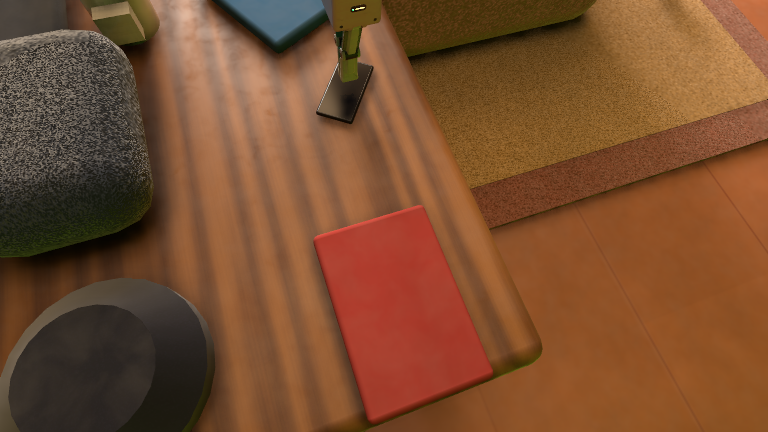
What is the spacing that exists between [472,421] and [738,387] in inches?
25.81

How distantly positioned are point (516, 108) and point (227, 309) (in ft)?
3.39

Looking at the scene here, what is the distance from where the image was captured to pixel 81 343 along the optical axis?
442mm

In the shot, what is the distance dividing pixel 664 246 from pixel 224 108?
1.15 metres

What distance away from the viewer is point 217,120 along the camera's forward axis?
2.102ft

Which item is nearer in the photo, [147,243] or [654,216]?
[147,243]

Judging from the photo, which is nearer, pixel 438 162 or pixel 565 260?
pixel 438 162

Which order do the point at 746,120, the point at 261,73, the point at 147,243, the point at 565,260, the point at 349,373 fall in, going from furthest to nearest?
the point at 746,120 → the point at 565,260 → the point at 261,73 → the point at 147,243 → the point at 349,373

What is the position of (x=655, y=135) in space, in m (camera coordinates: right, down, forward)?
(0.809, -0.240, 1.256)

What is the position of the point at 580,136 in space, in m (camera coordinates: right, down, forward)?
(0.574, -0.232, 1.232)

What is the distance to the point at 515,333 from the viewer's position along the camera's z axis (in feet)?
1.79

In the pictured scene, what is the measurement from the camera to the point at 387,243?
557mm

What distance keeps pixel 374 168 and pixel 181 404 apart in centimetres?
38.2

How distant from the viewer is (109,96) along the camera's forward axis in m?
0.53

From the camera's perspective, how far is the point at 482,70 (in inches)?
51.35

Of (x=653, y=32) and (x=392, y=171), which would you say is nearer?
(x=392, y=171)

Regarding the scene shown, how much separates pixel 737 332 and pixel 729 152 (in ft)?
1.82

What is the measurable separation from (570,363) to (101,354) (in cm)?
95.2

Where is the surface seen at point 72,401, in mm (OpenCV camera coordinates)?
(-311, 185, 421)

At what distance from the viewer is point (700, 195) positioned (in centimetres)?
121.1

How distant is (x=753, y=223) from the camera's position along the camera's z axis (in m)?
1.19

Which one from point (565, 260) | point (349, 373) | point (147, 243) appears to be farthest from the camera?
point (565, 260)

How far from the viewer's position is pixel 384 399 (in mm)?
483
